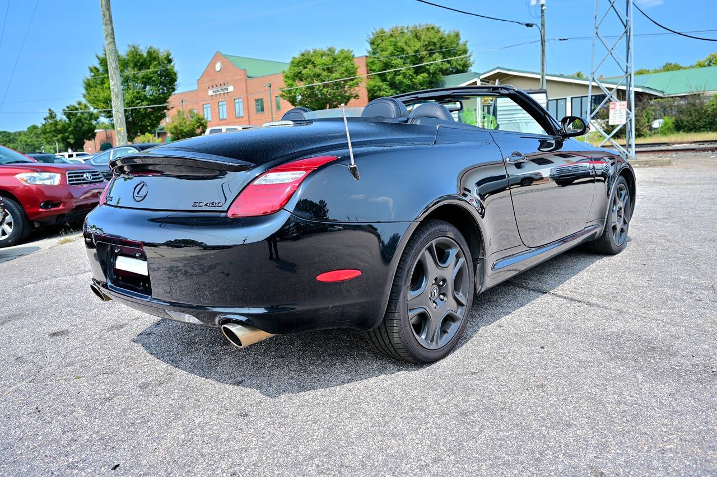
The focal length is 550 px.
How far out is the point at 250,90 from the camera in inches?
2410

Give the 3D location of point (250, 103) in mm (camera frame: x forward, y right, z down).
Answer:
(61438, -11984, -14972)

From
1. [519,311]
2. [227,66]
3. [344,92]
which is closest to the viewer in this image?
[519,311]

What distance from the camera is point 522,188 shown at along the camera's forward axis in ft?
11.0

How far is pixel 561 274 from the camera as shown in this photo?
4414 millimetres

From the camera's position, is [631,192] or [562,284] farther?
[631,192]

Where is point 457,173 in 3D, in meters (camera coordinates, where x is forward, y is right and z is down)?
(2.84, 0.51, -0.34)

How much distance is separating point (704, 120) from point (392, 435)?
36.8 m

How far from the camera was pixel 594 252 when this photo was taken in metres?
5.06

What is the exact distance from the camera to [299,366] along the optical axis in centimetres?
280

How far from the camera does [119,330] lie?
3.48 metres

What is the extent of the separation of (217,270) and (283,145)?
631mm

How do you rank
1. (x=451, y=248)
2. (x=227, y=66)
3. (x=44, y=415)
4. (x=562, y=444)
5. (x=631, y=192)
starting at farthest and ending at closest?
(x=227, y=66), (x=631, y=192), (x=451, y=248), (x=44, y=415), (x=562, y=444)

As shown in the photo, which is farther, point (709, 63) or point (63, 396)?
point (709, 63)

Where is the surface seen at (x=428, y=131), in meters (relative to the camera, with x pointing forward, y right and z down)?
(2.96, 0.37, -0.57)

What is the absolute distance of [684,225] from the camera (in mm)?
6211

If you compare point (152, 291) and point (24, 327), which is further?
point (24, 327)

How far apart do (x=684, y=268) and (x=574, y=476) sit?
3.24m

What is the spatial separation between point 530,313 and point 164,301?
221cm

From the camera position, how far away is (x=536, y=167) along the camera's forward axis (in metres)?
3.52

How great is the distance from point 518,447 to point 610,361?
97 cm

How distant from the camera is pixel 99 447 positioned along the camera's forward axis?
213cm

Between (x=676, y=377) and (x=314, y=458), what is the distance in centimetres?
170
